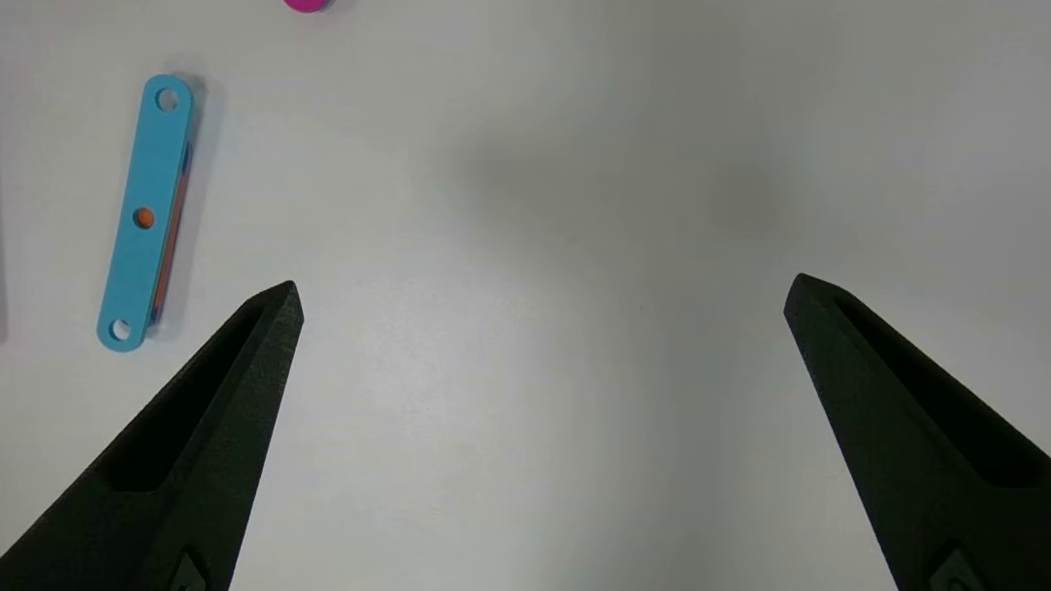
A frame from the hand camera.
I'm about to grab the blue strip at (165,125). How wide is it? 0.021 meters.
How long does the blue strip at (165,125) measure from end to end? 0.118 meters.
